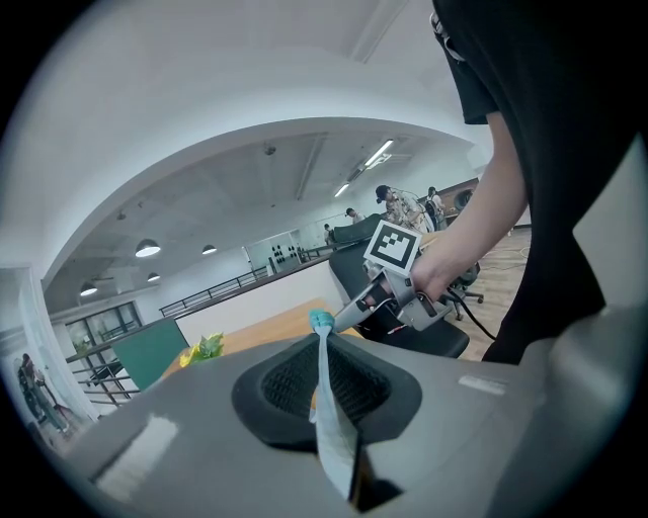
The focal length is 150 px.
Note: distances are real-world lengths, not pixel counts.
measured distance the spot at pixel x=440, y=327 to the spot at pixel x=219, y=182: 450 cm
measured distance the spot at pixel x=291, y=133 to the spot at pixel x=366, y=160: 393 cm
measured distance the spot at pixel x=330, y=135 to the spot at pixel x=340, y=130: 194 cm
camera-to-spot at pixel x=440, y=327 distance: 66 cm
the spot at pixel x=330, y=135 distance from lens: 280 cm
